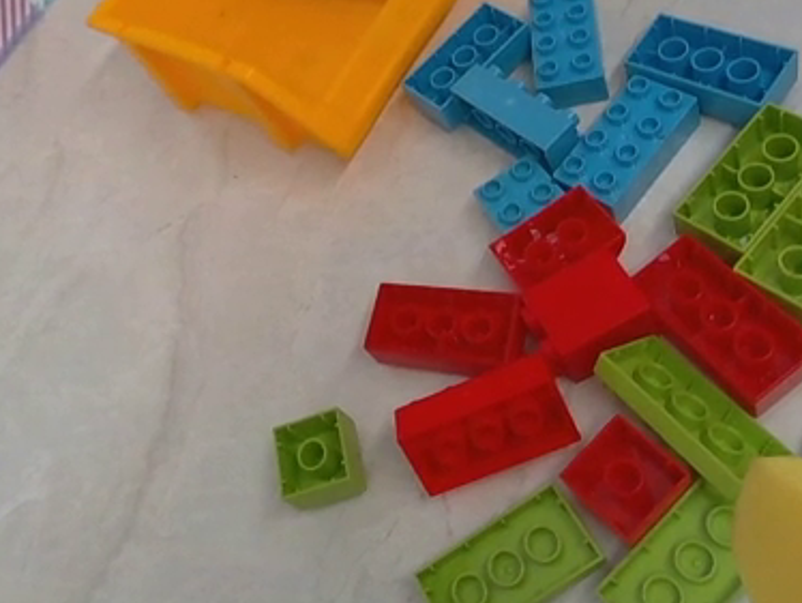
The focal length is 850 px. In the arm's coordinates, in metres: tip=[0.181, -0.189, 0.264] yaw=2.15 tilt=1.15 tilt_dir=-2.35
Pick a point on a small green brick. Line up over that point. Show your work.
Small green brick: pixel (320, 456)
Where the gripper would land: below the picture
Offset right in the picture ≈ -0.108 m
Offset up in the picture ≈ 0.097 m
Picture right, in the arm's axes = (cos(yaw), sin(yaw)) = (cos(2.15), sin(2.15)) = (-0.547, 0.837)
Picture up, in the arm's axes = (-sin(yaw), cos(yaw)) = (-0.837, -0.547)
Move = offset right × picture right + offset up × picture up = -0.108 × (-0.547, 0.837) + 0.097 × (-0.837, -0.547) = (-0.022, -0.143) m
New position = tip + move = (0.181, -0.189) + (-0.022, -0.143) = (0.159, -0.332) m
Distance to move = √((-0.022)² + (-0.143)²) = 0.145 m
Lined up to begin with (within 0.02 m)? 0.145 ≥ 0.02, so no
